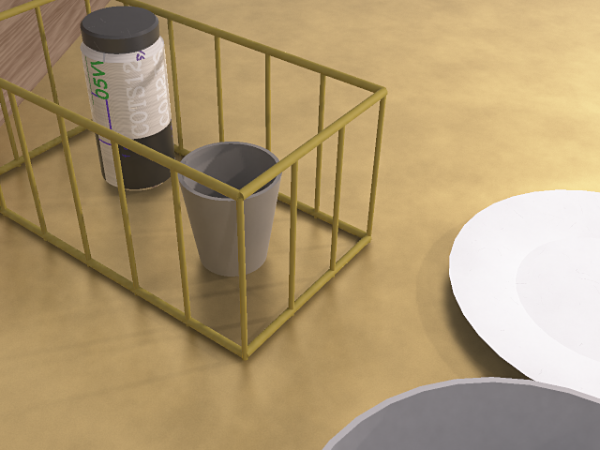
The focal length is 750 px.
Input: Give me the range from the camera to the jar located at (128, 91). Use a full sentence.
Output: The camera is separated from the jar located at (128, 91) by 58.3 centimeters.
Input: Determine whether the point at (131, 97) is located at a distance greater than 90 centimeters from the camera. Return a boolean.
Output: False
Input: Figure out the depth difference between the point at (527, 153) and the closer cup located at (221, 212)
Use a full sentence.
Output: Taking the cup located at (221, 212) as the reference, the point at (527, 153) is farther away by 19.5 centimeters.
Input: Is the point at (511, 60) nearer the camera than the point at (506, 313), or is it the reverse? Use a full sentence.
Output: The nearer to the camera, of the point at (511, 60) and the point at (506, 313), is the point at (506, 313).
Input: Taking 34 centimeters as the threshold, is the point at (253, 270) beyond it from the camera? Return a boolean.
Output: True
